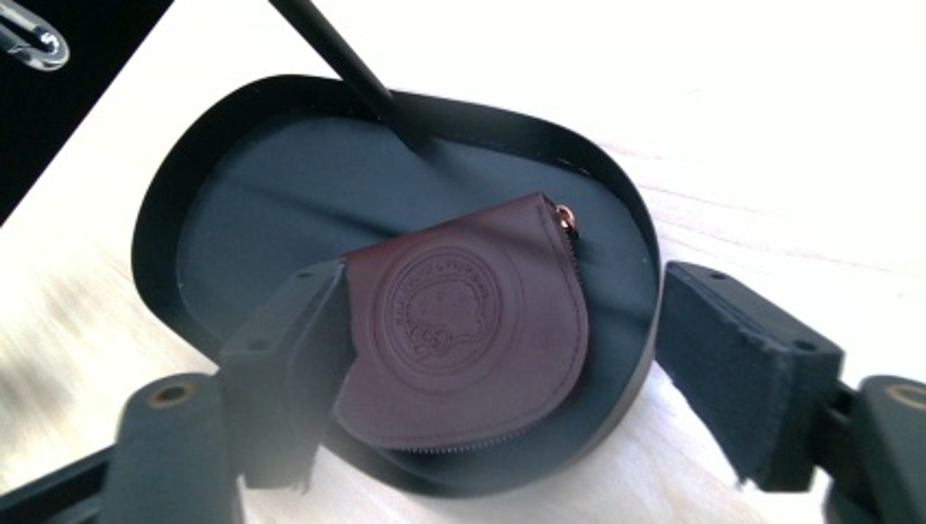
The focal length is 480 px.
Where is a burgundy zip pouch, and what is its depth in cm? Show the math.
Pixel: (470, 317)
Edge pixels: (424, 233), (490, 441)
Apparent size = sqrt((490 - 424)**2 + (441 - 233)**2) = 218 px
Actual size ~ 8.2 cm
Depth = focal length * actual size / apparent size = 480 * 8.2 / 218 = 18.1 cm
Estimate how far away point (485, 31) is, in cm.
26.8
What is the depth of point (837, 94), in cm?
18.2
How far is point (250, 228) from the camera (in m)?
0.280
